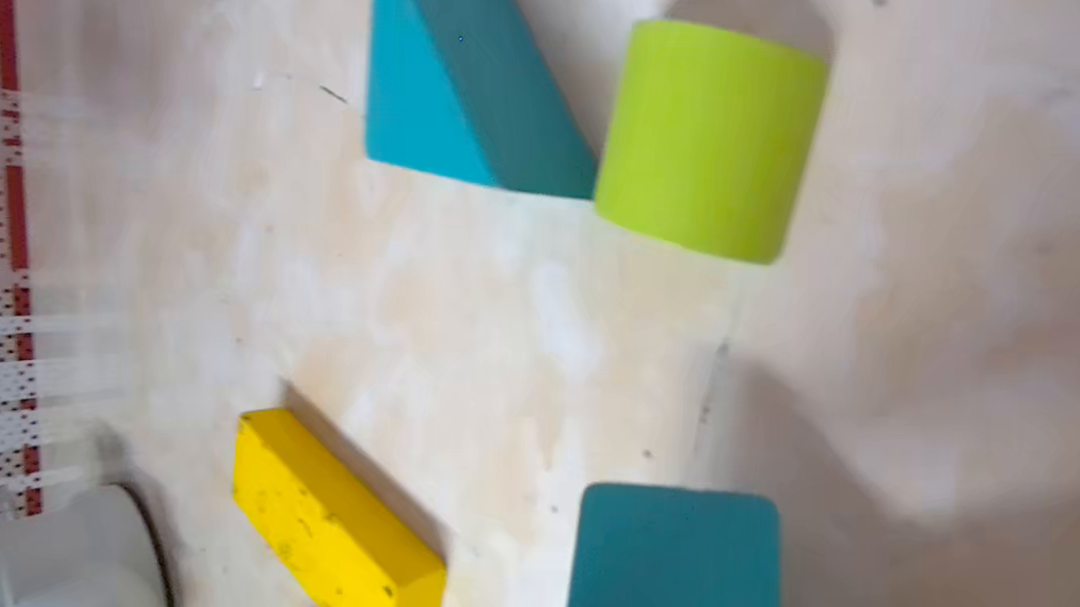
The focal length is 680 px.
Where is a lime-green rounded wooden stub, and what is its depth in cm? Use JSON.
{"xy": [715, 116], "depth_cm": 9.8}
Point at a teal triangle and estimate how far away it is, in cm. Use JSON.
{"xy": [467, 116], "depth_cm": 11.0}
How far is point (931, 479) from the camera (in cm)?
9.8
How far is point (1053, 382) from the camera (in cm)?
8.8
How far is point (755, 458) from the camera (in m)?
0.114
